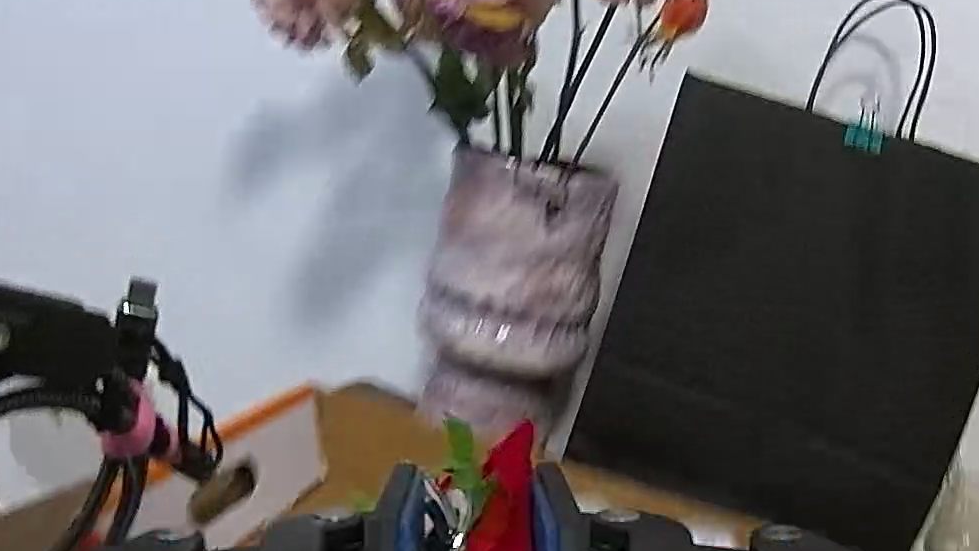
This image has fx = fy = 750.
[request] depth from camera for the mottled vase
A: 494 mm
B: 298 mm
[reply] A
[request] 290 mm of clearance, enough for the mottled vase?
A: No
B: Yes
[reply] B
